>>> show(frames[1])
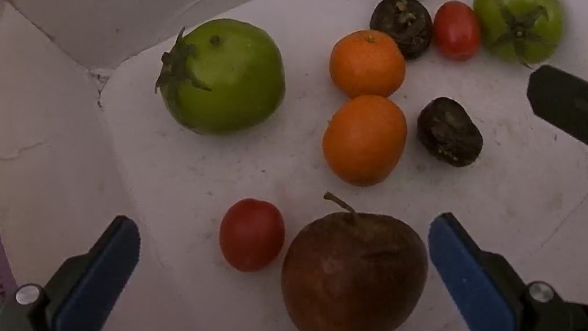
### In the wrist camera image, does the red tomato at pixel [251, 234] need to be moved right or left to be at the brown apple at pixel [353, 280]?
right

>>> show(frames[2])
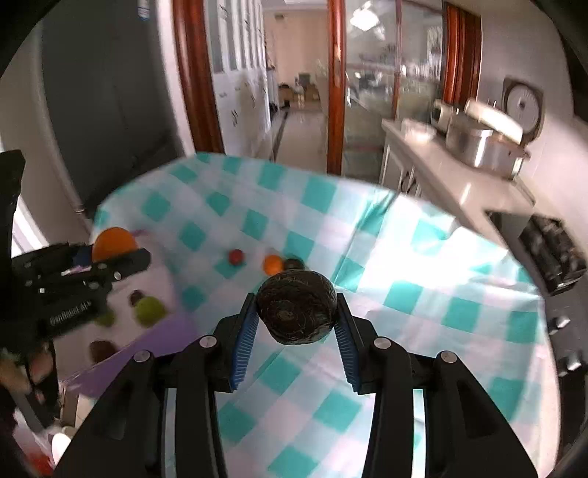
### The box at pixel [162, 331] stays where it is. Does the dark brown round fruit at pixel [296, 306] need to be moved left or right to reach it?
left

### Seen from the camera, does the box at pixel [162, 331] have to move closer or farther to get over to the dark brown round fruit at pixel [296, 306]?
closer

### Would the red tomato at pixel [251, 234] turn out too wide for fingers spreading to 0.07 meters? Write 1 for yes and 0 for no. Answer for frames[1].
0

